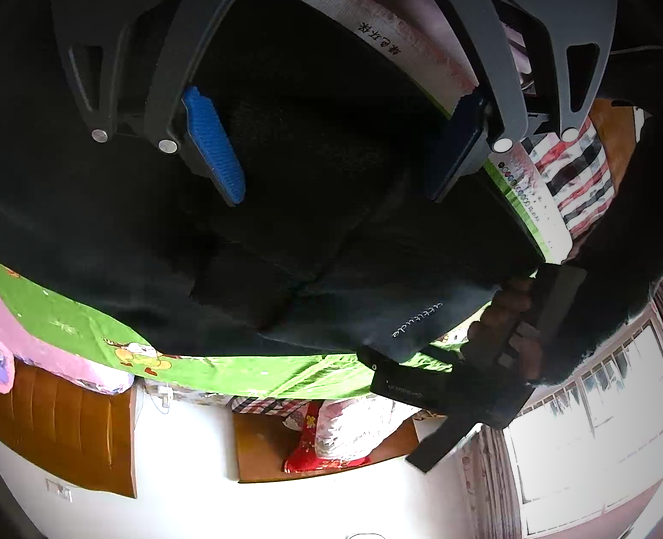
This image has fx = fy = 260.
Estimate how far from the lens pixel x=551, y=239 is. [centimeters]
23.4 cm.
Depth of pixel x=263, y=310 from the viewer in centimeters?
16.8 cm.
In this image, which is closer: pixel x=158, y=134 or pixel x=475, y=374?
Pixel x=158, y=134.
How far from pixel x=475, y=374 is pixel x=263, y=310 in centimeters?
15.9 cm.
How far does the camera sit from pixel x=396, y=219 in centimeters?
13.3 cm.
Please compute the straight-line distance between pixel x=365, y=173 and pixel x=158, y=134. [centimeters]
8.6 cm.
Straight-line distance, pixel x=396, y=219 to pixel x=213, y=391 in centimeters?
50.5 cm.
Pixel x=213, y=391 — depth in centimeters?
45.8 cm.
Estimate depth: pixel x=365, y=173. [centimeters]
11.3 cm.
